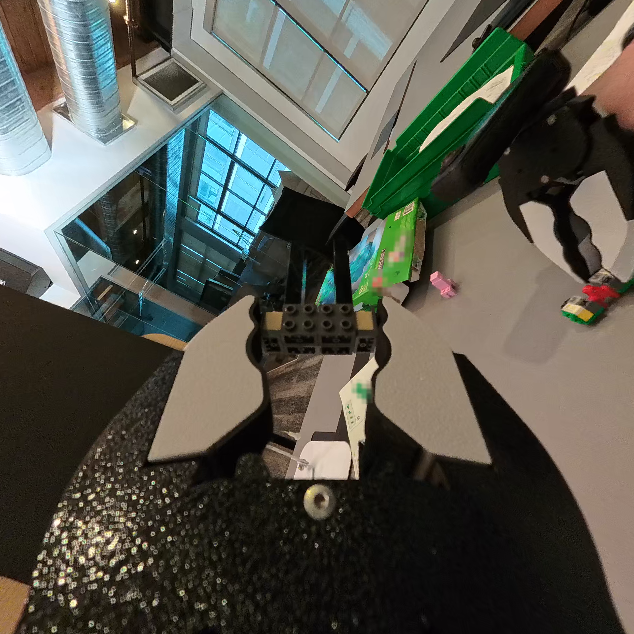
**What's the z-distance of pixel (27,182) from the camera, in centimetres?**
Maybe 216.7 centimetres.

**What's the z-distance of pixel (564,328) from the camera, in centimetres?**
Maybe 25.3 centimetres.

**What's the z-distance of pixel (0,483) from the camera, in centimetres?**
Maybe 31.3 centimetres.

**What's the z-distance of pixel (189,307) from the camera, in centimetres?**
Maybe 380.7 centimetres.

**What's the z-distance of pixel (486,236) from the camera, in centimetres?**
Maybe 40.5 centimetres.

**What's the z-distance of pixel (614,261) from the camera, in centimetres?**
Maybe 20.9 centimetres.

